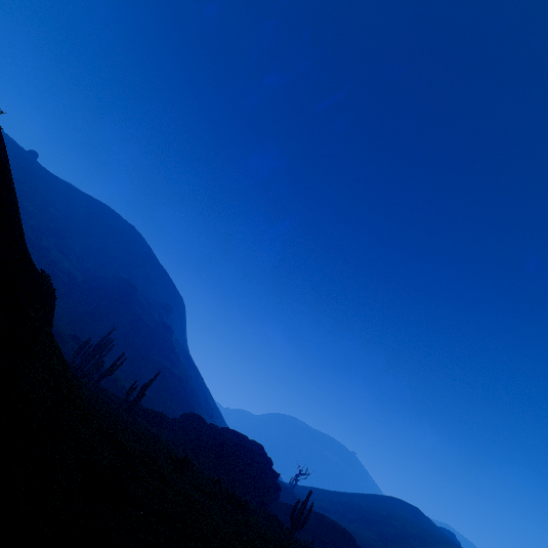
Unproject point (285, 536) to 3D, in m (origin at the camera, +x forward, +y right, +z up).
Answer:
(20.64, 0.73, -16.20)

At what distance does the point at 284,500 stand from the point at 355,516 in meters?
19.1

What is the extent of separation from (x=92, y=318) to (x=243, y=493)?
50.6 m

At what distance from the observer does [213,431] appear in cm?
3746

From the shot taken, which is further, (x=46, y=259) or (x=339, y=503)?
(x=339, y=503)

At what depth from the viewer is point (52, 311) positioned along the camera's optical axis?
37.3 feet

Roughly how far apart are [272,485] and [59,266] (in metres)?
65.6

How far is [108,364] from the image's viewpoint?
61383 mm

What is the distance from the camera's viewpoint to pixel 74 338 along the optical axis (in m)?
51.6

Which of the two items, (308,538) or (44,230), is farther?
(44,230)

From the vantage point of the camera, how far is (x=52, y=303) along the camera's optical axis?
11334mm

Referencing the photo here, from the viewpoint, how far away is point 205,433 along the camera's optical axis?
3632cm

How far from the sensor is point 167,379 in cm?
6984

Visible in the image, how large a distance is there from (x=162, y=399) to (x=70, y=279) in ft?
112

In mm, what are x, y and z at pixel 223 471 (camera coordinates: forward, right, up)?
(32717, -4855, -19317)

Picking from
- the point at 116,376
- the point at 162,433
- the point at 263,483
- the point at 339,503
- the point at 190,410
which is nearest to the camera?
the point at 162,433

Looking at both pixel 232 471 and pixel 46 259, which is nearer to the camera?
pixel 232 471

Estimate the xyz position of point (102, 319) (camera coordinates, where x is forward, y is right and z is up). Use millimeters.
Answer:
(70064, -35663, -9382)

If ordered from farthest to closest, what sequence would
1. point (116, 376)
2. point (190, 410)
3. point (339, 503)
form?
point (339, 503) → point (190, 410) → point (116, 376)

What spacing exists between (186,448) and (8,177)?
3293cm

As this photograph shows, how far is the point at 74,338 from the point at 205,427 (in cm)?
2707

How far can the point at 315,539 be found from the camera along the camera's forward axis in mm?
37455

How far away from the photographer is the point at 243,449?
36.5 metres
